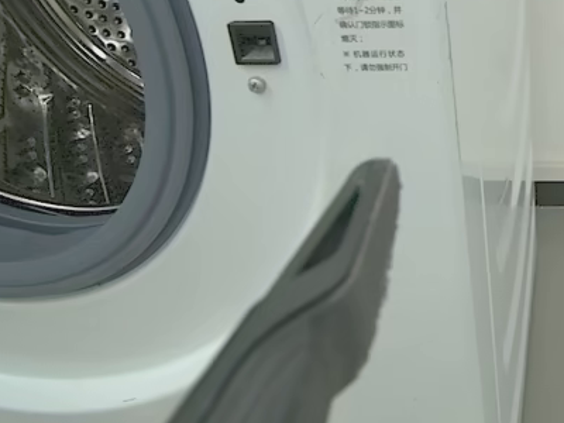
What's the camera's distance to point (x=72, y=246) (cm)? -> 50.2 centimetres
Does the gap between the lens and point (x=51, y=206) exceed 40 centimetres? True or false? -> True
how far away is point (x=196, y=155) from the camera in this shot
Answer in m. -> 0.420 metres
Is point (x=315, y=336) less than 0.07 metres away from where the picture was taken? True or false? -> False
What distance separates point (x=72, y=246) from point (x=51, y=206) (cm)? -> 11.5 centimetres
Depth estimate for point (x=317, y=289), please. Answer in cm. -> 9.2 centimetres
